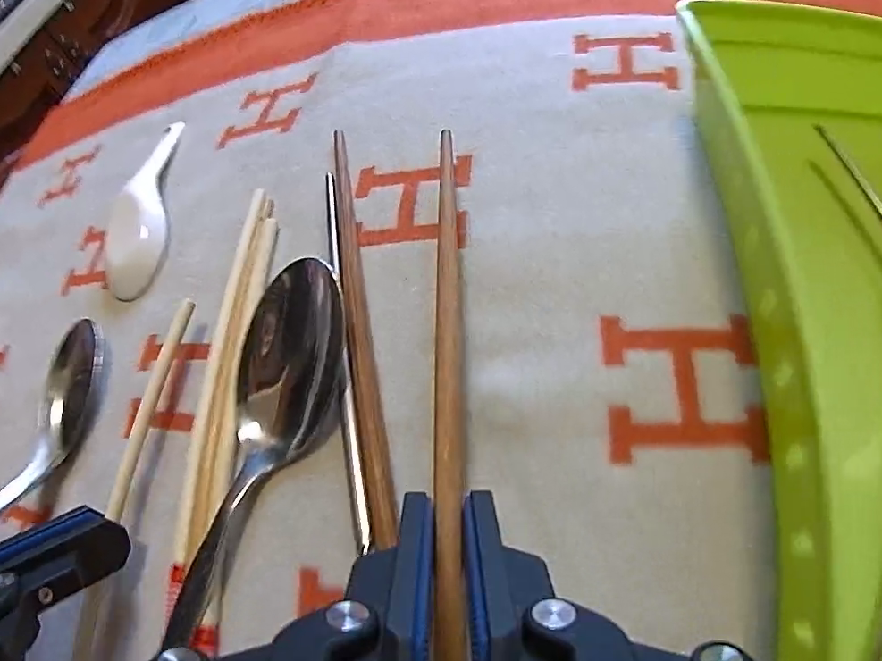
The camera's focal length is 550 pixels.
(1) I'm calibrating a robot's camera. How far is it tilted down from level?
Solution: Around 58°
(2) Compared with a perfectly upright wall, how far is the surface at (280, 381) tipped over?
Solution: Around 71°
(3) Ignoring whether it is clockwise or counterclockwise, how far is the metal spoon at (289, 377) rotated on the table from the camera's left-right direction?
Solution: Around 71°
